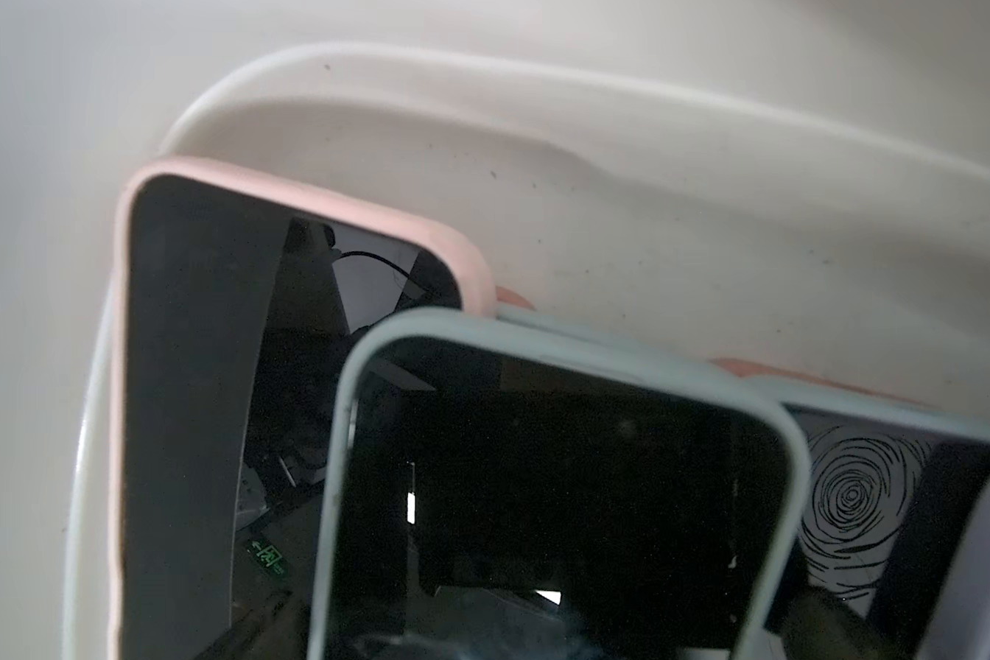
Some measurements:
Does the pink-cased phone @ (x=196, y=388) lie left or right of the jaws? Left
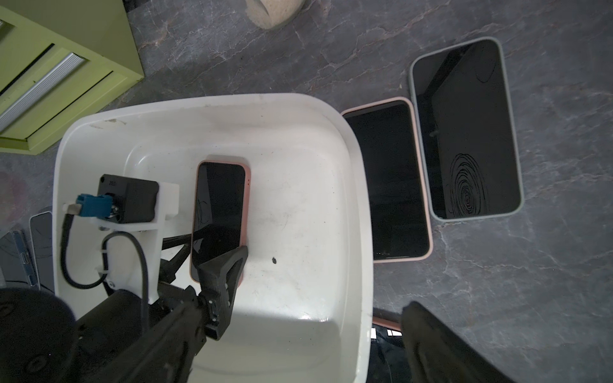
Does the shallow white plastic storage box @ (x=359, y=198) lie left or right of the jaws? Right
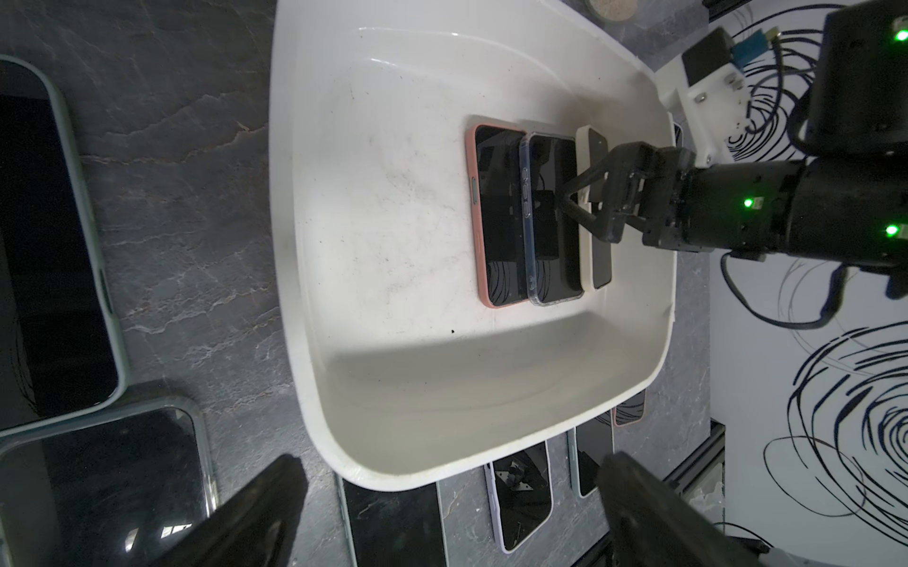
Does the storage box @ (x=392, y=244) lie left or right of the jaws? Left
